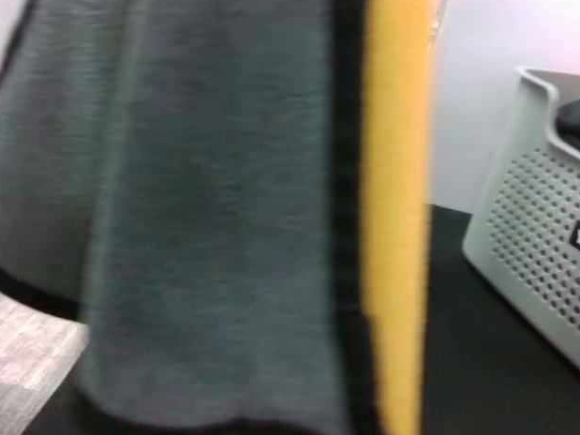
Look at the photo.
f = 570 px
(1) Does the point at (525, 290) or the point at (459, 35) sit farther from the camera?
Solution: The point at (459, 35) is farther.
(2) what is distance of the black tablecloth at (474, 369) to the camera
I need it in m. Roughly is fine.
Solution: I'd estimate 0.42 m.
(3) So how far away from us is the perforated storage box at (540, 238) in this picture? I need it in m. Roughly is fine.
Solution: Around 0.47 m.
(4) Estimate the true distance between the black tablecloth at (474, 369) and the perforated storage box at (540, 238). I need it in m. Roughly is fine.
Solution: Looks like 0.13 m.
(5) depth from camera for the point at (483, 103)
I need it in m. Roughly is fine.
Solution: Roughly 0.61 m.
(6) What is the distance between the camera and the point at (471, 100)? I need it in m. Roughly is fine.
Solution: 0.61 m or so.
